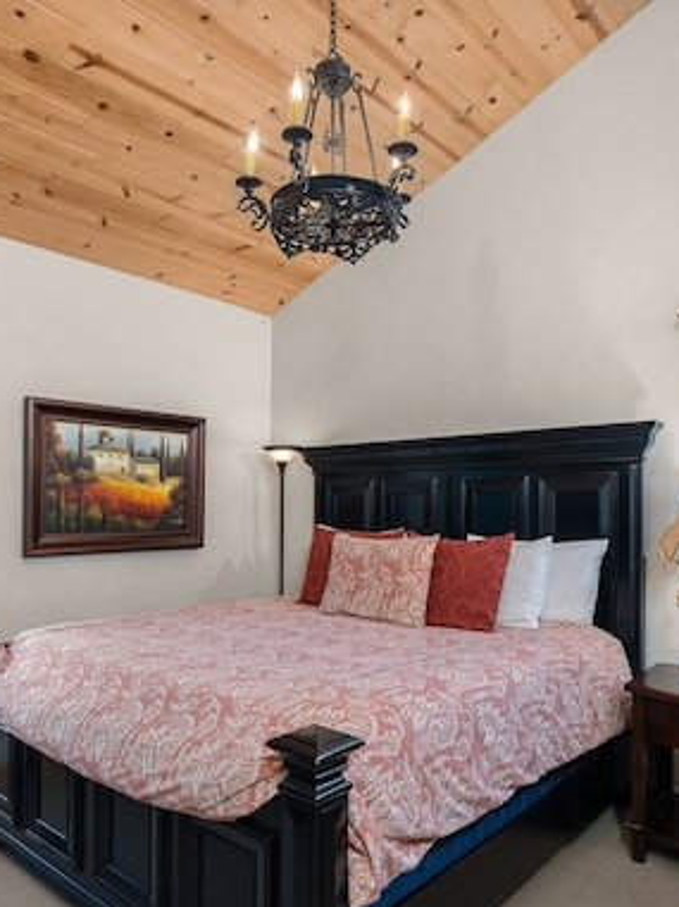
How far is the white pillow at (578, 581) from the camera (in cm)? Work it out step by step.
Opposite edges: (580, 540), (569, 623)
True size ≈ 37.0 cm
Apparent size = √((580 − 569)² + (623 − 540)²) = 84 px
Focal length ≈ 710 px
Depth = focal length × true size ÷ apparent size = 710 × 37.0 ÷ 84 = 312.7 cm
